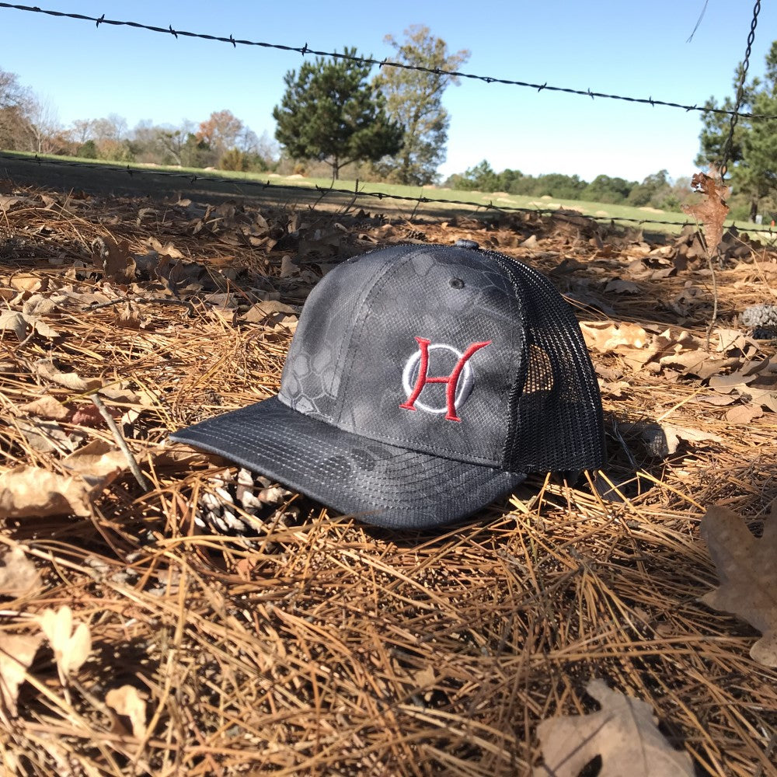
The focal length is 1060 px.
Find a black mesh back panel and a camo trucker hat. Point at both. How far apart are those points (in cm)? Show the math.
Black mesh back panel: pixel (552, 385), depth ≈ 64.6 cm
Camo trucker hat: pixel (420, 389), depth ≈ 63.1 cm
Gap in the image plane ≈ 8.0 cm
Depth gap = 64.6 − 63.1 = 1.5 cm
Distance = √(gap in the image plane² + depth gap²) = √(8.0² + 1.5²) = 8.1 cm
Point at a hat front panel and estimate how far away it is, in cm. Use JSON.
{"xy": [436, 357], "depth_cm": 63.3}
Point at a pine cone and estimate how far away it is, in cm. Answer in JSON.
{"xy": [242, 505], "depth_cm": 61.5}
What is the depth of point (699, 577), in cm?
60.2
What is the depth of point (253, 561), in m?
0.578
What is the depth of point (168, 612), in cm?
52.7
